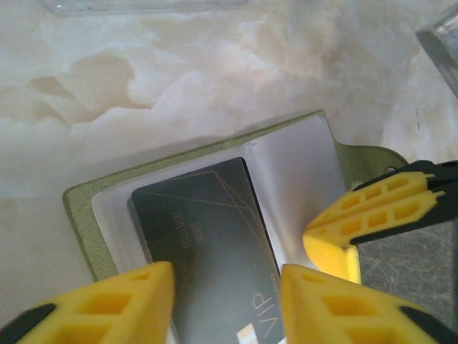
How far do the arm's fingertips sit from the dark credit card at [208, 229]? Roughly is fine. The gap between the jaw tips and the dark credit card at [208, 229] is about 4 cm.
